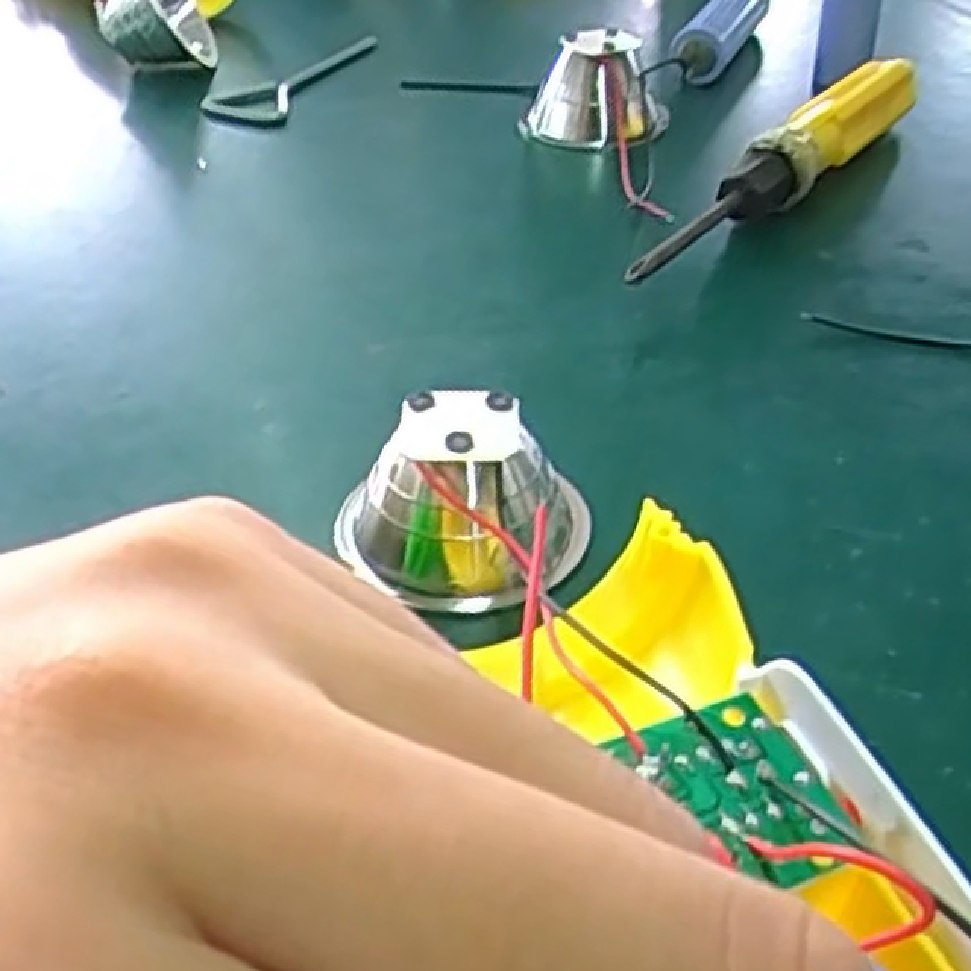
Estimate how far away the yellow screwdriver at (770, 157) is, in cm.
31.7
